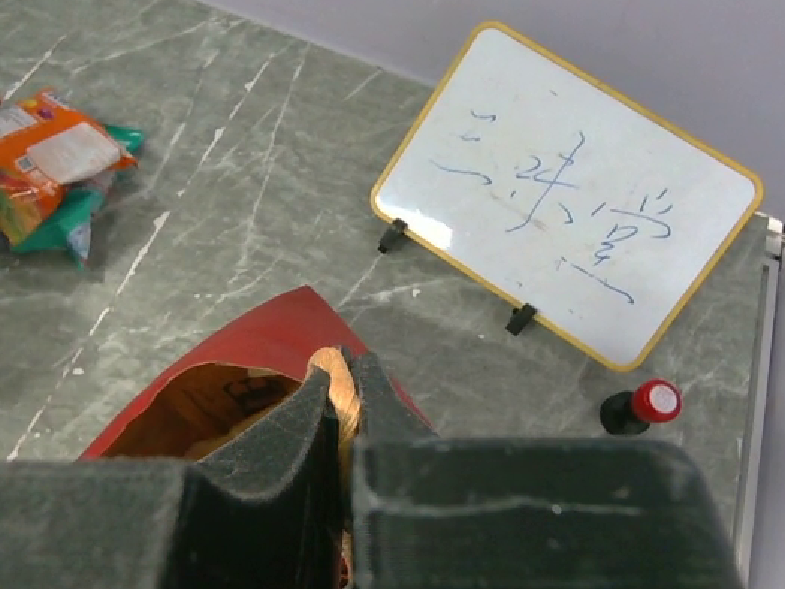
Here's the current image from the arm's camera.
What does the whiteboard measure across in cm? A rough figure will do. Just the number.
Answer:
21
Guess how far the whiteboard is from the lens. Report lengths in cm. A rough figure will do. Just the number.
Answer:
54
